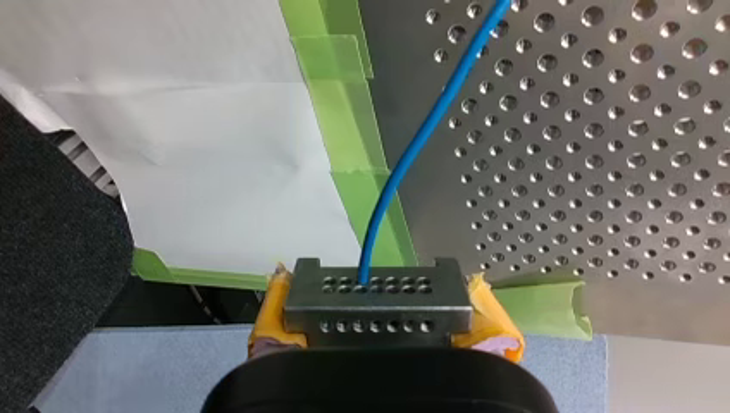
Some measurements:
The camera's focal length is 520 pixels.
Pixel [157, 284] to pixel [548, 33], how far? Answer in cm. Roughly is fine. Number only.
74
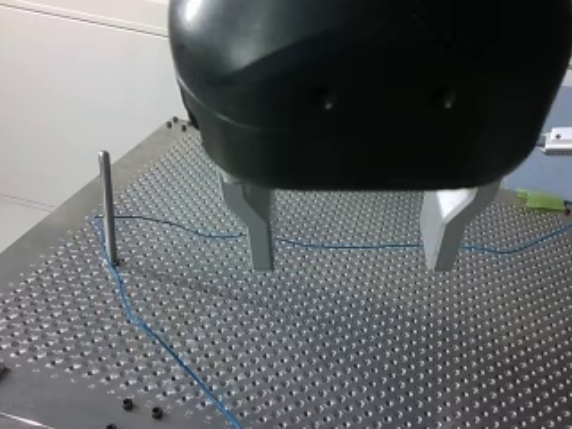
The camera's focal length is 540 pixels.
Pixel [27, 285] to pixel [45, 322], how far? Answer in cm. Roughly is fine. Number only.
7
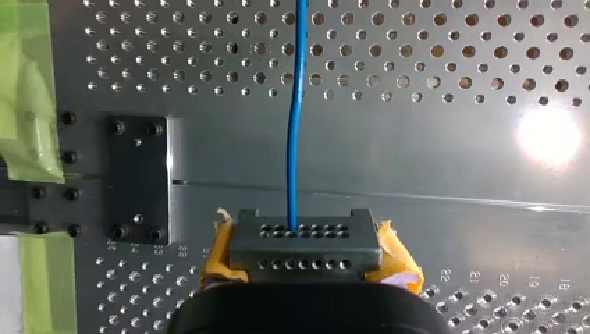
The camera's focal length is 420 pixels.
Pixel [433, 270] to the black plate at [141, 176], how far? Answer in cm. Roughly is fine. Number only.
23
